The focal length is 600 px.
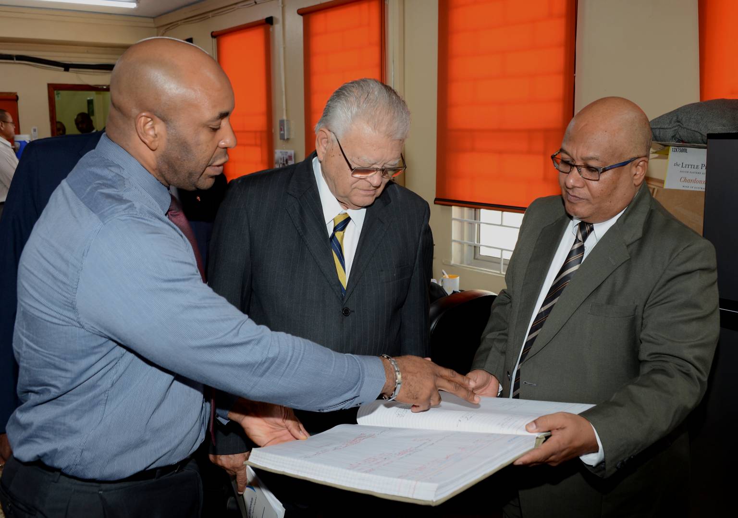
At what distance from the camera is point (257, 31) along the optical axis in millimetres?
7703

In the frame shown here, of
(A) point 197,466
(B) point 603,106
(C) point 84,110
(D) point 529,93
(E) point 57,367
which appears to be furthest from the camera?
(C) point 84,110

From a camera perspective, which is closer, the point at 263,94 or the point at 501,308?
the point at 501,308

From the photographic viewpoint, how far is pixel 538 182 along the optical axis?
4809mm

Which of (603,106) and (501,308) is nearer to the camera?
(603,106)

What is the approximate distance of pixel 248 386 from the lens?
1216 millimetres

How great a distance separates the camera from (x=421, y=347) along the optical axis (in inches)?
78.3

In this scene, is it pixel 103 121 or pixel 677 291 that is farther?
pixel 103 121

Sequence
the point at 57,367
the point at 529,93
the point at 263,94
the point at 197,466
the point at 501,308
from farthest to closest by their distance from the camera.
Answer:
the point at 263,94 > the point at 529,93 > the point at 501,308 > the point at 197,466 > the point at 57,367

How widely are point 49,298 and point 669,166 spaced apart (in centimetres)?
240

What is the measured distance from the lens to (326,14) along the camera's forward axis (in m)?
6.64

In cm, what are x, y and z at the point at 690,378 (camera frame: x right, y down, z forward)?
(84, 31, 155)

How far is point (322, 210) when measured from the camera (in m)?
1.86

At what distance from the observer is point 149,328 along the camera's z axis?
1125mm

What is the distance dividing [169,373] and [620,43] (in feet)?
13.2

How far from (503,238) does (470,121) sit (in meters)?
1.11

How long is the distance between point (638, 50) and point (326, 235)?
3.27 metres

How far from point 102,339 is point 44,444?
0.89ft

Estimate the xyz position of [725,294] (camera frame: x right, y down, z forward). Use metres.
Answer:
(1.25, 0.13, 2.11)

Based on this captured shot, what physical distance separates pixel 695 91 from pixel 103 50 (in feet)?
31.8

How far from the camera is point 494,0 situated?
491cm

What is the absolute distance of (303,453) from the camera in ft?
3.89

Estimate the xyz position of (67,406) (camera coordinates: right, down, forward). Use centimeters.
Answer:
(-61, 30, 122)
